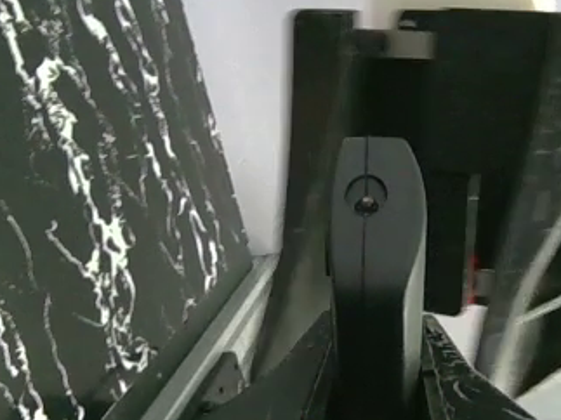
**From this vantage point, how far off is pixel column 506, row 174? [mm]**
201 mm

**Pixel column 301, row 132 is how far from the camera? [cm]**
20.6 cm

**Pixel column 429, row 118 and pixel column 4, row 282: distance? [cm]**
26.3 cm

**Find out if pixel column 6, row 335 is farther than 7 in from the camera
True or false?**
true

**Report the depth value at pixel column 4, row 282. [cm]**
37.8 cm

